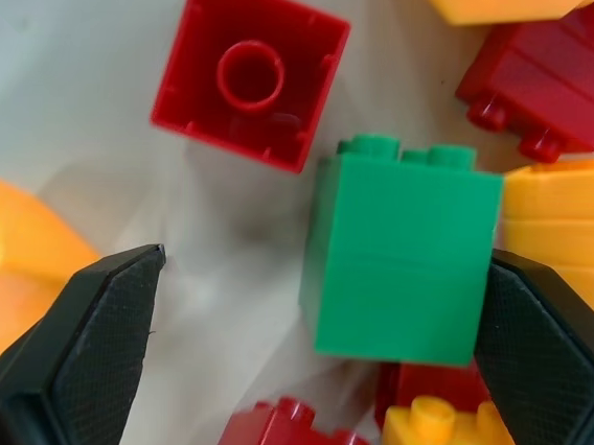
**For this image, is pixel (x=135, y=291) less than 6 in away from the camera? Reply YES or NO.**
YES

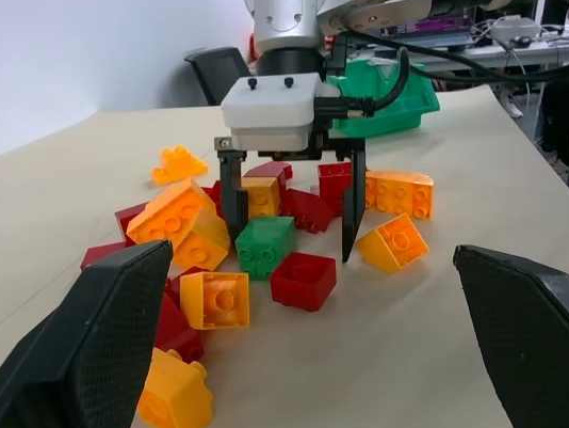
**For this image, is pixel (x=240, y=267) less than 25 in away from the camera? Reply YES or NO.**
YES

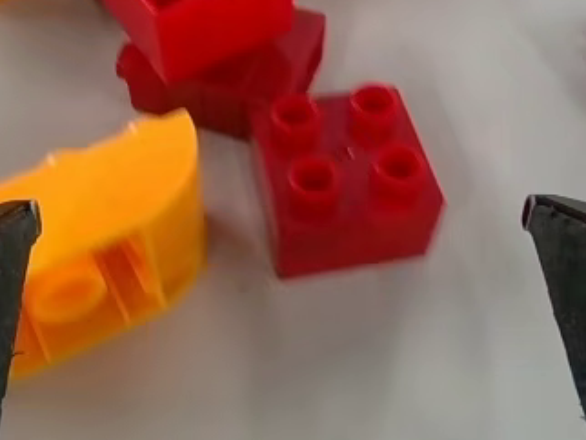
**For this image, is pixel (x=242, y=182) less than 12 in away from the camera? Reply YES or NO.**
YES

